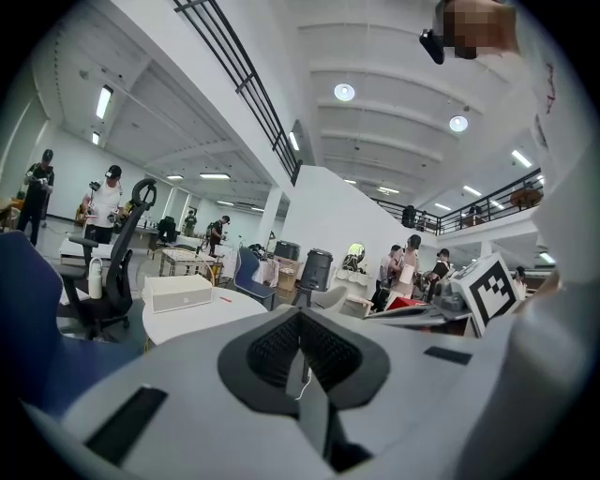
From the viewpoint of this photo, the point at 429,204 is 616 cm away.
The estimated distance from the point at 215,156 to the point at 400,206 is 685 cm.
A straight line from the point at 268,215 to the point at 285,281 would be 168 cm long.
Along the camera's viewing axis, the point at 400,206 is 523 cm out.
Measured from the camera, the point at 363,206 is 385 cm away.
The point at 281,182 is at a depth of 351 cm.
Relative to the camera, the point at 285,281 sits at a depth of 294 cm.
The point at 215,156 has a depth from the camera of 289 cm.
